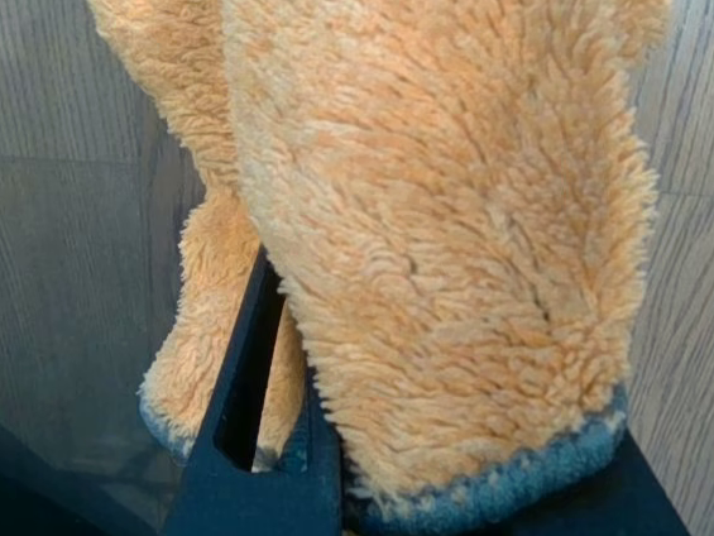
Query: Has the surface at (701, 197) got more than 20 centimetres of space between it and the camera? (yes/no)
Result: Yes.
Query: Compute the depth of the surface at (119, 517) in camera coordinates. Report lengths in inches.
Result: Depth: 21.8 inches.
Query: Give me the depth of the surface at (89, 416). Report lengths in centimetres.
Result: About 52.2 centimetres from the camera.
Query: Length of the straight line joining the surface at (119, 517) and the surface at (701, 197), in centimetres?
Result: Straight line: 42.1 centimetres.
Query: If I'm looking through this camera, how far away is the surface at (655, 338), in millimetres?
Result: About 486 millimetres.
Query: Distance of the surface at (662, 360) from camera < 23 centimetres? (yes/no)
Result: No.
